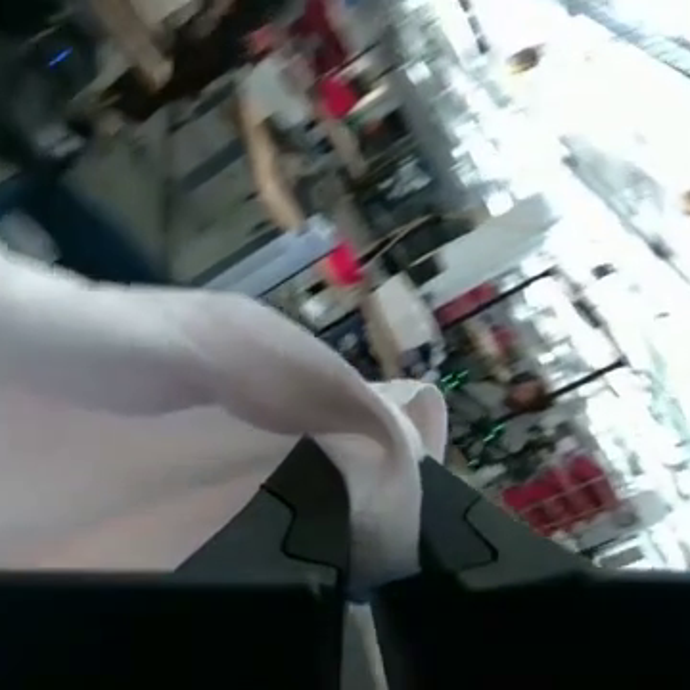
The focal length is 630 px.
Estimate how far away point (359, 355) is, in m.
3.608
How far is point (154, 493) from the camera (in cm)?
12.0
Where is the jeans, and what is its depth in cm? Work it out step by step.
Location: (98, 252)
Opposite edges: (58, 259), (83, 196)
Apparent size = √((83 - 58)² + (259 - 196)²) = 68 px
True size ≈ 5.4 cm
Distance = focal length × true size / apparent size = 630 × 5.4 / 68 = 50.0 cm
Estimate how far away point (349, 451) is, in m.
0.089
